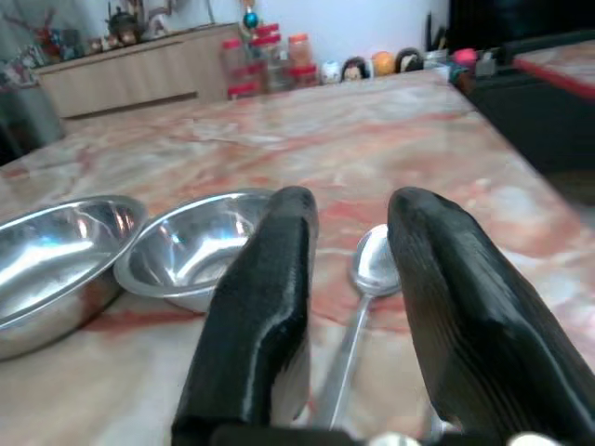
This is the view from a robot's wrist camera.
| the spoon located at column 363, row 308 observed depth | 21.9cm. |
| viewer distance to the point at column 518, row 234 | 25.5cm. |
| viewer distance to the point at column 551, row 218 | 26.3cm. |
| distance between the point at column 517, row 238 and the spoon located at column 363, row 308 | 12.0cm. |
